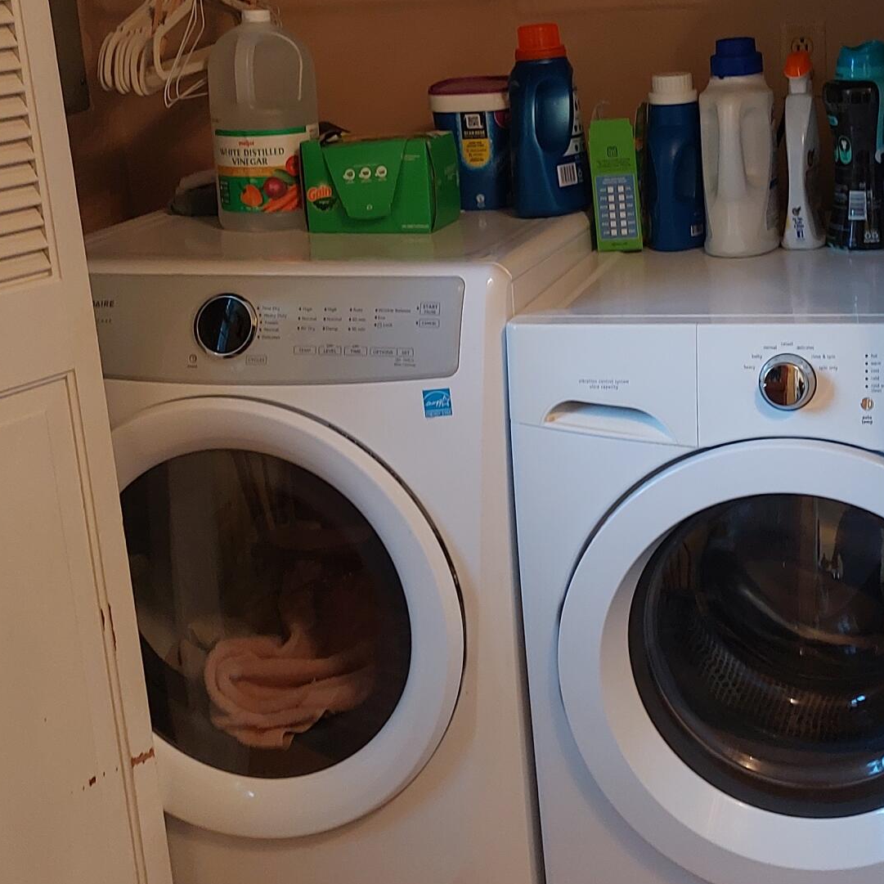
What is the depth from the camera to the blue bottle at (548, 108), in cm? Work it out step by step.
Edge pixels: (539, 23), (552, 216)
Physical span across the line of sight ~ 27.4 cm
Span in the image = sqrt((552 - 539)**2 + (216 - 23)**2) = 193 px
Focal length ~ 1700 px
Distance from the camera = focal length * physical span / span in the image = 1700 * 27.4 / 193 = 241.3 cm
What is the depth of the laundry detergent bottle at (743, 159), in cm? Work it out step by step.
Edge pixels: (733, 37), (742, 255)
Physical span across the line of sight ~ 30.0 cm
Span in the image = sqrt((742 - 733)**2 + (255 - 37)**2) = 218 px
Distance from the camera = focal length * physical span / span in the image = 1700 * 30.0 / 218 = 233.9 cm
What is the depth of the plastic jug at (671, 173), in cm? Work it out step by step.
Edge pixels: (670, 75), (677, 251)
Physical span across the line of sight ~ 25.0 cm
Span in the image = sqrt((677 - 670)**2 + (251 - 75)**2) = 176 px
Distance from the camera = focal length * physical span / span in the image = 1700 * 25.0 / 176 = 241.5 cm
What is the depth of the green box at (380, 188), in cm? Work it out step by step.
Edge pixels: (305, 191), (459, 180)
Physical span across the line of sight ~ 21.0 cm
Span in the image = sqrt((459 - 305)**2 + (191 - 180)**2) = 154 px
Distance from the camera = focal length * physical span / span in the image = 1700 * 21.0 / 154 = 231.8 cm
